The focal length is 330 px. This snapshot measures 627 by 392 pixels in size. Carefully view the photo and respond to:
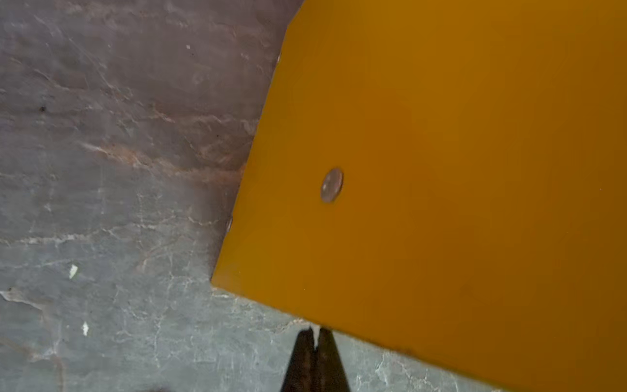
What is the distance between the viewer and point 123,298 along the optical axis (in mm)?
193

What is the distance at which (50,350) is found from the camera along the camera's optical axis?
176 millimetres

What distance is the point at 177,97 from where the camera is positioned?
22.0cm

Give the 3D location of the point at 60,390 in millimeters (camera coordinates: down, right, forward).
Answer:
(90, -127, 177)

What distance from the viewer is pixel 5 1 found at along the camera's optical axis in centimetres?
18.3

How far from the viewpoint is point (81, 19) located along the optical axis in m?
0.20

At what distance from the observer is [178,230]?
0.691ft

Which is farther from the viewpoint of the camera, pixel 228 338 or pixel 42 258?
pixel 228 338

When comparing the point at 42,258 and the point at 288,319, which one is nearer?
the point at 42,258

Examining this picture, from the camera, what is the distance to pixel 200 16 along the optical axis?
235 mm

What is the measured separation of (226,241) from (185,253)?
1.00 inches

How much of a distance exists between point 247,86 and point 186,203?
3.68 inches

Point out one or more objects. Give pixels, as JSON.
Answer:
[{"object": "yellow panel", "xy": [508, 172]}]

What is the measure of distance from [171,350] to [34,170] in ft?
0.40

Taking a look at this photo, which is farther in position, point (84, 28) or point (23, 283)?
point (84, 28)

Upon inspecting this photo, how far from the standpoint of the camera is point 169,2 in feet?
0.74

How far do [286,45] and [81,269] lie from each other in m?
0.20

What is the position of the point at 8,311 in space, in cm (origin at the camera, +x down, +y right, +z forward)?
(5.2, -15.2, 17.1)
